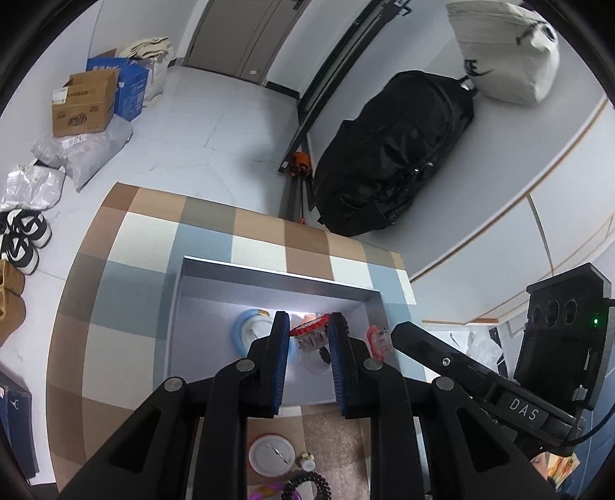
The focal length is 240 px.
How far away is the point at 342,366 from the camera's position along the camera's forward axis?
3.07 inches

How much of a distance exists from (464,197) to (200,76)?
85.41 inches

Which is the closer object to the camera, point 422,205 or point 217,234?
point 217,234

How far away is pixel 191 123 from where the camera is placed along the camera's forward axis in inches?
39.44

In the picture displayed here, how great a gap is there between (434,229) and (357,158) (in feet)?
0.73

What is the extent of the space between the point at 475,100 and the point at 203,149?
1067mm

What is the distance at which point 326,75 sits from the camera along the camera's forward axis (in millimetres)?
1490

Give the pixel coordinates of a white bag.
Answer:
(504, 50)

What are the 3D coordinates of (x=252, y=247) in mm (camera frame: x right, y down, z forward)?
(-61, -17, 260)

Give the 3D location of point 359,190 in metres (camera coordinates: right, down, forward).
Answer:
(0.111, -0.152, 0.479)

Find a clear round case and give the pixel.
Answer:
[314, 365]

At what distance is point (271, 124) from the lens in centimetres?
136.9

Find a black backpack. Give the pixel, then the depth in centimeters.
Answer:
[392, 154], 39.7 centimeters

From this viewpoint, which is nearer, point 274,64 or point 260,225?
point 260,225

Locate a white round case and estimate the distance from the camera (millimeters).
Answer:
(271, 456), 146 millimeters

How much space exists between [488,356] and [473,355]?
15.1 cm

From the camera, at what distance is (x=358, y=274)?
31.6cm

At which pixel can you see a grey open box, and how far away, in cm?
(277, 275), 18.0 cm

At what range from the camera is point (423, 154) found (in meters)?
0.36

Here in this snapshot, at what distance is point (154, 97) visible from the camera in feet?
3.08

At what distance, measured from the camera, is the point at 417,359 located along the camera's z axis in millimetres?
123

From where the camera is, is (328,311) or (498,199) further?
(498,199)

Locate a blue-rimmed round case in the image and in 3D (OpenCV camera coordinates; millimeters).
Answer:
(242, 331), at (-55, 60, 194)
